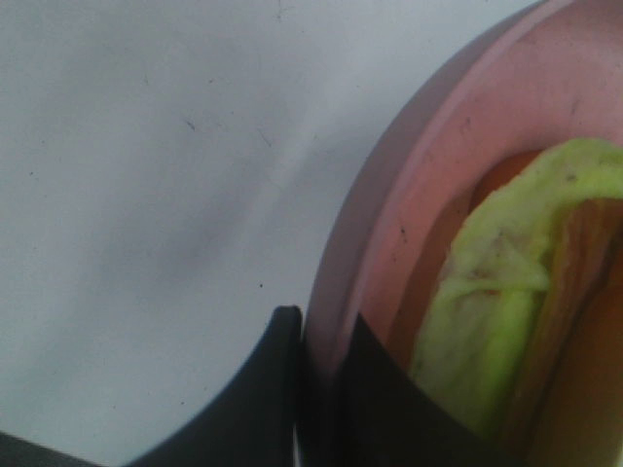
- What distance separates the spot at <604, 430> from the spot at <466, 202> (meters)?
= 0.062
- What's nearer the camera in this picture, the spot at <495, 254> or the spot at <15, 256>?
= spot at <495, 254>
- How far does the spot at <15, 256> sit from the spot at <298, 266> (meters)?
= 0.144
